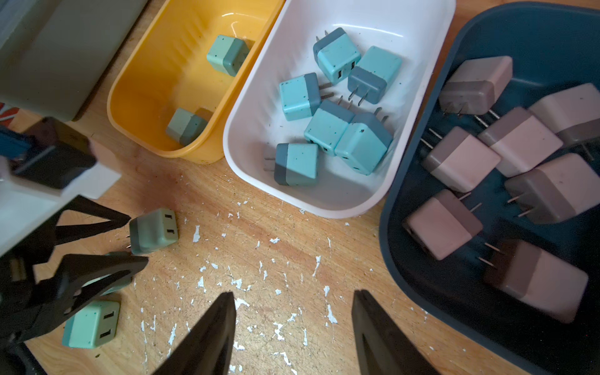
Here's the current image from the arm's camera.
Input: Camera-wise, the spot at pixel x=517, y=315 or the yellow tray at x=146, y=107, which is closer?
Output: It looks like the spot at pixel x=517, y=315 is nearer.
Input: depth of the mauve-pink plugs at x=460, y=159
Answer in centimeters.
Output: 18.8 centimeters, roughly.
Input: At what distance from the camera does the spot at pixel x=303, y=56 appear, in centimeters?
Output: Approximately 28.1 centimeters.
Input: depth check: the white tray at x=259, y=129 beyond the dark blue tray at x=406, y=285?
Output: Yep.
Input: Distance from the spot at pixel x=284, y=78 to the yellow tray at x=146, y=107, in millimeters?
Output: Around 200 millimeters.
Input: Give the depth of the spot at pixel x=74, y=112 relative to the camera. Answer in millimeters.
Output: That's 356 millimeters.
